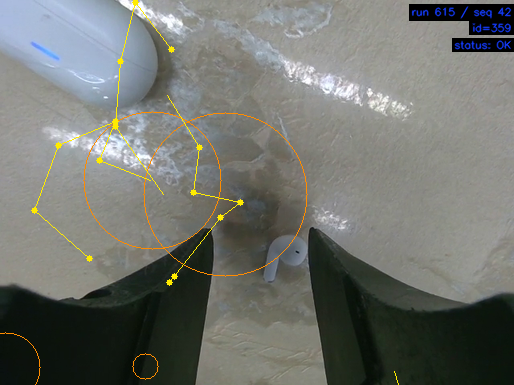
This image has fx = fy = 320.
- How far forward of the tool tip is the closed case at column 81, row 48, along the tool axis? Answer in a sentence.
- The forward distance from the fingertips along the tool axis to the closed case at column 81, row 48 is 0.030 m.
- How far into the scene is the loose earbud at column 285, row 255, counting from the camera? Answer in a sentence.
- From the viewpoint of this photo, the loose earbud at column 285, row 255 is 0.171 m away.
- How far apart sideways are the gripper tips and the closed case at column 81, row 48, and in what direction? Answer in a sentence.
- The side-to-side move that centers the gripper on the closed case at column 81, row 48 is 0.064 m to the left.
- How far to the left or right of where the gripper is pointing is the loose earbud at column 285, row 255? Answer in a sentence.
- The TCP must translate sideways to align with the loose earbud at column 285, row 255, by 0.013 m to the right.
